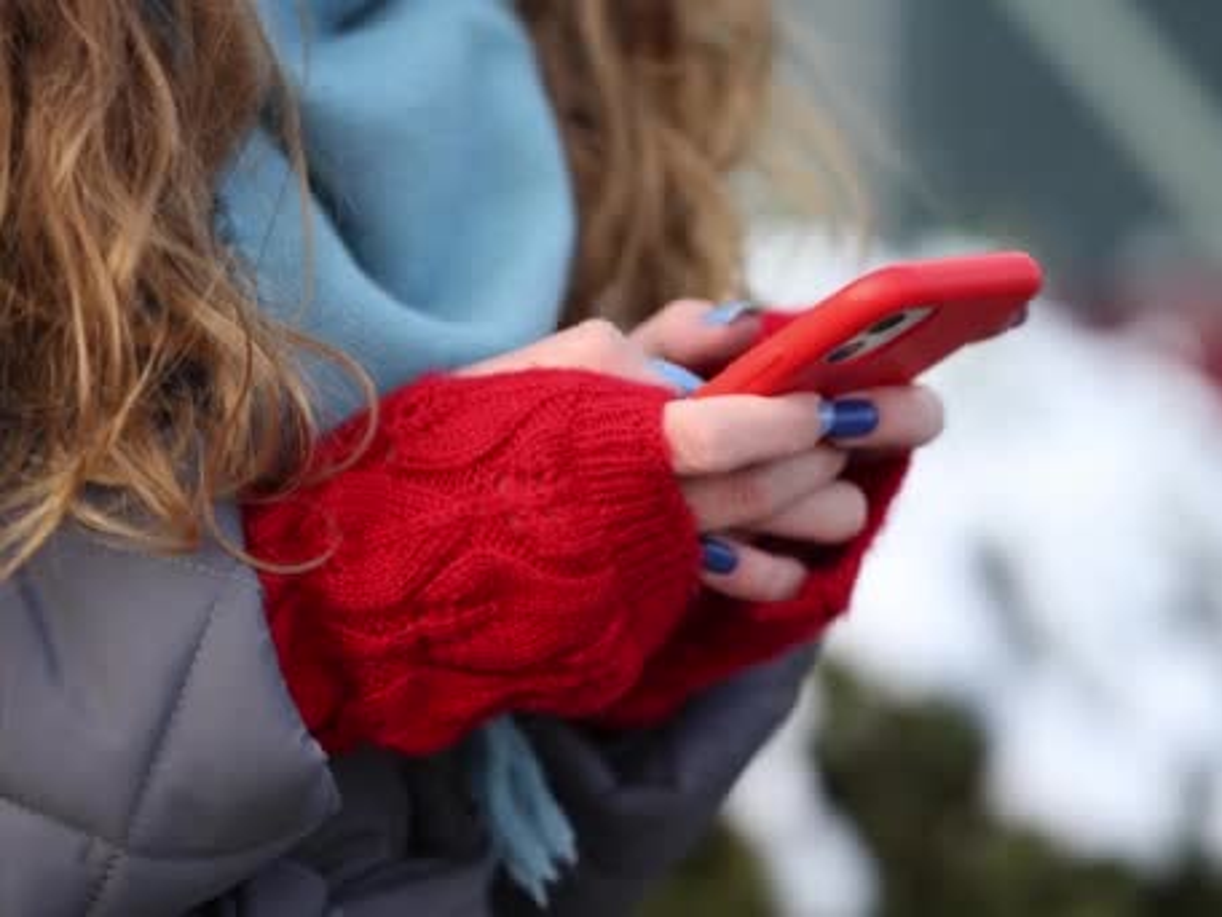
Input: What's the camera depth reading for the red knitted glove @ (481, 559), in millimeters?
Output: 1099
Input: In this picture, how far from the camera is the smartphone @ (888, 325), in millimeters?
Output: 1118
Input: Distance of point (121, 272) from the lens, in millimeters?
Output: 1081
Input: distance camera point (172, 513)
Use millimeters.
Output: 1077
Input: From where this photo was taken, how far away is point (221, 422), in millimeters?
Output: 1097
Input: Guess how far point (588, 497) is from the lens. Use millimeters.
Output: 1099
